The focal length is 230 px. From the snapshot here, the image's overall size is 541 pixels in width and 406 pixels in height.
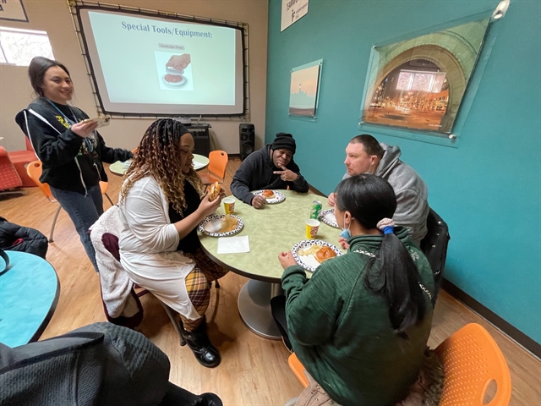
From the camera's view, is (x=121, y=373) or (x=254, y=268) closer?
(x=121, y=373)

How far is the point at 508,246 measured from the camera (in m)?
1.46

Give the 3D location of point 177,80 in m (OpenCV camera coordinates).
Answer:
(-1.90, -2.51, 4.66)

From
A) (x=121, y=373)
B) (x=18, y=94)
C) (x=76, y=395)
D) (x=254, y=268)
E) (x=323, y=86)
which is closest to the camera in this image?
(x=76, y=395)

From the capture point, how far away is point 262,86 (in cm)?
535

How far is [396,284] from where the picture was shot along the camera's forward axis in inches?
21.5

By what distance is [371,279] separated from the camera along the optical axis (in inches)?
22.5

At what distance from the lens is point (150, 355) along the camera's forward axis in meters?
0.44

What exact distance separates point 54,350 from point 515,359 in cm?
220

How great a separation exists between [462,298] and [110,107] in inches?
238

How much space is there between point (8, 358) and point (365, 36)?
127 inches

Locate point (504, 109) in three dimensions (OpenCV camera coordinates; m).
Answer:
(1.48, -0.59, 1.44)

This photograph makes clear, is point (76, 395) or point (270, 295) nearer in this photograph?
point (76, 395)

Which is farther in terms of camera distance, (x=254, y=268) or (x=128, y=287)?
(x=128, y=287)

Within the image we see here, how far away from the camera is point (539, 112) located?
1285 mm

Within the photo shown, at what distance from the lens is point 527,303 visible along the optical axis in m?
1.40

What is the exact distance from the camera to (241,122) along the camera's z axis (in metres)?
5.50

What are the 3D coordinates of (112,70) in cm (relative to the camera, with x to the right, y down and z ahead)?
(-299, -249, 428)

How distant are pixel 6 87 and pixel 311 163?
210 inches

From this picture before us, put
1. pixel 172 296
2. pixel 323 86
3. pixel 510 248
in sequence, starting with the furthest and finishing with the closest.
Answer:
pixel 323 86 > pixel 510 248 > pixel 172 296

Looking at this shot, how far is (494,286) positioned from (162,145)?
2258 mm

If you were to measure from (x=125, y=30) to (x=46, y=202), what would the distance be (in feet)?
10.7

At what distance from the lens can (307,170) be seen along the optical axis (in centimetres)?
393
